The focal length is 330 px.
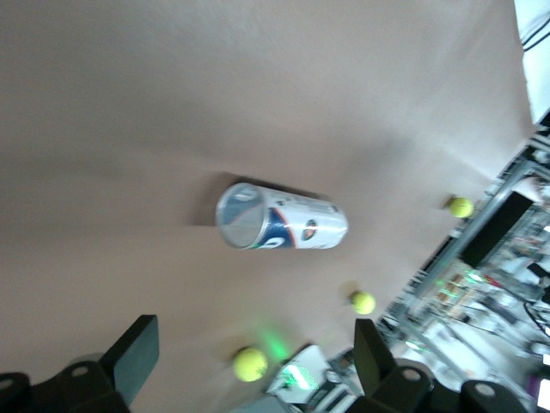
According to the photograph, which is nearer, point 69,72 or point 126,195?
point 69,72

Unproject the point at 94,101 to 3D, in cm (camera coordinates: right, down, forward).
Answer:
(-13.4, -7.9, 24.1)

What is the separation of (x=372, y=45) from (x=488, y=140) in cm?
75.1

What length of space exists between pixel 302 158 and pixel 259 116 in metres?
0.113

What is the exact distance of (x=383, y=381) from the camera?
0.102 m

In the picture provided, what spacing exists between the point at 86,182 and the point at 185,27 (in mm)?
147

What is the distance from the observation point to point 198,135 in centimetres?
31.8

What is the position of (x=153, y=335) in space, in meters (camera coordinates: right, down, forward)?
(-0.055, 0.055, 0.147)

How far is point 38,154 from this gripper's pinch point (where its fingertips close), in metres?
0.206

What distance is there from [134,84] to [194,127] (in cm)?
6.9

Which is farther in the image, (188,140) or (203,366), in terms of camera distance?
(203,366)

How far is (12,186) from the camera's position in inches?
9.43

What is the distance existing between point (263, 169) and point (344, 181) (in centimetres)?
20.0

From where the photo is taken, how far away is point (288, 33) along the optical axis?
1.027 feet

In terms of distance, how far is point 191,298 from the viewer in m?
0.474

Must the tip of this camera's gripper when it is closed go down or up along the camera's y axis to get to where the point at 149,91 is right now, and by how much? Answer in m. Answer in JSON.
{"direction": "up", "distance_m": 0.156}

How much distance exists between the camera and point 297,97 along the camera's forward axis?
0.374 metres

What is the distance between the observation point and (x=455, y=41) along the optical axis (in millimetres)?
520

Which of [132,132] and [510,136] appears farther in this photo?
[510,136]

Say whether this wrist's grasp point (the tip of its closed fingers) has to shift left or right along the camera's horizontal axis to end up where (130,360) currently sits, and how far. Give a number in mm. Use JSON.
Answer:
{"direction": "left", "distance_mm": 45}

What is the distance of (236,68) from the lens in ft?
0.985

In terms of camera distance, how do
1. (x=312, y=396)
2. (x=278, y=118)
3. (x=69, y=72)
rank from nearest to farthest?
(x=69, y=72)
(x=278, y=118)
(x=312, y=396)

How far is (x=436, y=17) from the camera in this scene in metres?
0.448

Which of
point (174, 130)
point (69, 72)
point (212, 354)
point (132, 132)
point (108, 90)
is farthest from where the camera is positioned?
point (212, 354)

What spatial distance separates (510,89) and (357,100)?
61.7 centimetres

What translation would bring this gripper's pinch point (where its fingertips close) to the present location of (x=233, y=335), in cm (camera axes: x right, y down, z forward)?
(-7.5, 18.0, 47.7)

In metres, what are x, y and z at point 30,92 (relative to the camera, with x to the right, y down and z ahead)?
(-0.160, -0.076, 0.214)
